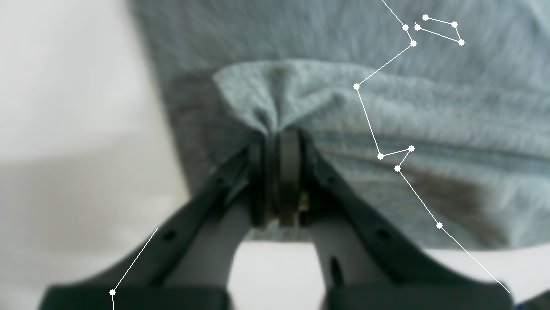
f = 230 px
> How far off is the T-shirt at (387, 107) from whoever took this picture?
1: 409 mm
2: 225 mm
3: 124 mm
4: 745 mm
3
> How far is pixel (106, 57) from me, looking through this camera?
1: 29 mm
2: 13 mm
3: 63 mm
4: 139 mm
4
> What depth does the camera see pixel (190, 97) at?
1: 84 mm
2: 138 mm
2
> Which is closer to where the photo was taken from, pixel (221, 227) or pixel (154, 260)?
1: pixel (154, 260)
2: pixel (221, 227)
1
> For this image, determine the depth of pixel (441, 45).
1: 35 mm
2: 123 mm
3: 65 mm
2
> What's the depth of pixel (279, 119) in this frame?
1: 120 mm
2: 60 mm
1
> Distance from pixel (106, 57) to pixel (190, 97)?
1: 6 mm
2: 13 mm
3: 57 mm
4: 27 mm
3
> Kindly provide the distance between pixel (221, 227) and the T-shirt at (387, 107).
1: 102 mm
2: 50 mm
1
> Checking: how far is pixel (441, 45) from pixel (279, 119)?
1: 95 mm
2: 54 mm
1
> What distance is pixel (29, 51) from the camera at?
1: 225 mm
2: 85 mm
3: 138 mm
3
